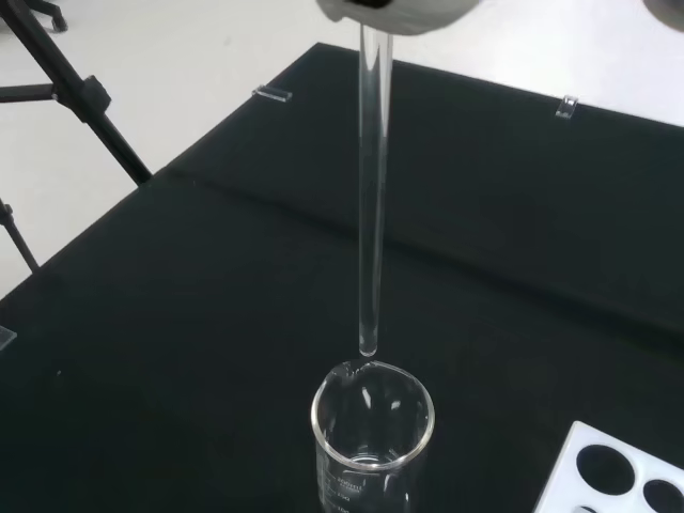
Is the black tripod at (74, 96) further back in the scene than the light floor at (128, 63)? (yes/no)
No.
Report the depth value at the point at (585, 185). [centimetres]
Close to 66.2cm.
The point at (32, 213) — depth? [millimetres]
It's roughly 1594mm from the lens.
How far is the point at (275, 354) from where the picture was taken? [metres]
Approximately 0.505m.
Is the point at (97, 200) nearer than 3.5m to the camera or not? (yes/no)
Yes.
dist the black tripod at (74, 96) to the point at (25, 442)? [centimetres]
Estimated: 33.9cm.
